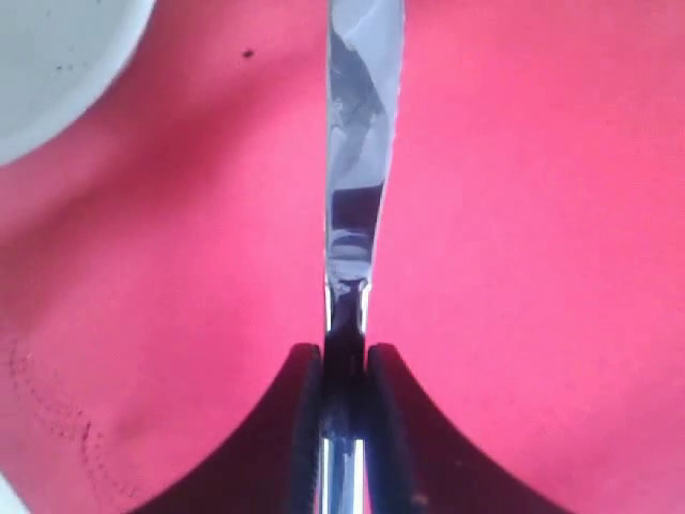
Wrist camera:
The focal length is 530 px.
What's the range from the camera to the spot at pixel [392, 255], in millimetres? roughly 174 millimetres
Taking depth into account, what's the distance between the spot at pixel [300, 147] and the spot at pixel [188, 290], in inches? roughly 2.3 inches
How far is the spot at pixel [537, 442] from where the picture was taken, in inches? roughly 7.1 inches
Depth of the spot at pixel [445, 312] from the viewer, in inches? roughly 6.9 inches
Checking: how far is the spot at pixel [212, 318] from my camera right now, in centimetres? roughly 17.4 centimetres
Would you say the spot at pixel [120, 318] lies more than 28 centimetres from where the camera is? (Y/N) N
